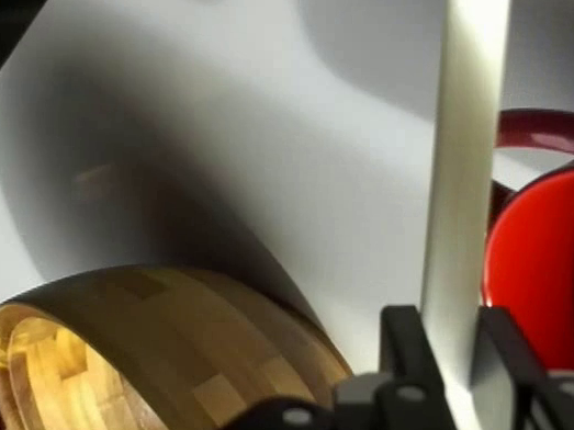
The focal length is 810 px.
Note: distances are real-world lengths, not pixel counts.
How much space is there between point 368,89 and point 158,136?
20.6 cm

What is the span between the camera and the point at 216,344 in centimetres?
42.2

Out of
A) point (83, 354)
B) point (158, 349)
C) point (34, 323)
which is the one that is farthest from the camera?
point (83, 354)

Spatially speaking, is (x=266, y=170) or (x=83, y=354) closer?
(x=266, y=170)

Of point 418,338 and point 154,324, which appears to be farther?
point 154,324

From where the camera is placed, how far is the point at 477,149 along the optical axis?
149mm

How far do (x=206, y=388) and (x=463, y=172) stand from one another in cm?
27.4

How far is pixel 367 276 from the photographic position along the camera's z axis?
45.6cm

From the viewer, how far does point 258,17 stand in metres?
0.439

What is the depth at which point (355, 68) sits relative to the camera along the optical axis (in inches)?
15.83

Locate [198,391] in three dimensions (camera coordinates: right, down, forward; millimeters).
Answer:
(-44, 87, 395)

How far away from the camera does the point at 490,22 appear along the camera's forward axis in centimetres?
14.4

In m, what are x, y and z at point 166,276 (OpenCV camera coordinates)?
(-0.071, 0.037, 0.474)

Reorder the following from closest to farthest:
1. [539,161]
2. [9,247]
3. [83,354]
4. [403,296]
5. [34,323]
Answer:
[539,161], [403,296], [34,323], [83,354], [9,247]

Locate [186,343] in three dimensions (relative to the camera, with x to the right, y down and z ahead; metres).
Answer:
(-0.052, 0.067, 0.416)

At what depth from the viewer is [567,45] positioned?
0.315 metres

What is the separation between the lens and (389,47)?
381mm

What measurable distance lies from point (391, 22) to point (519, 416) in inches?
10.56

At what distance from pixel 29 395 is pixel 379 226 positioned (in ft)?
1.054

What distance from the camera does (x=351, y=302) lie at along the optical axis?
1.560 ft

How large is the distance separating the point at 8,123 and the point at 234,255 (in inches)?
12.10
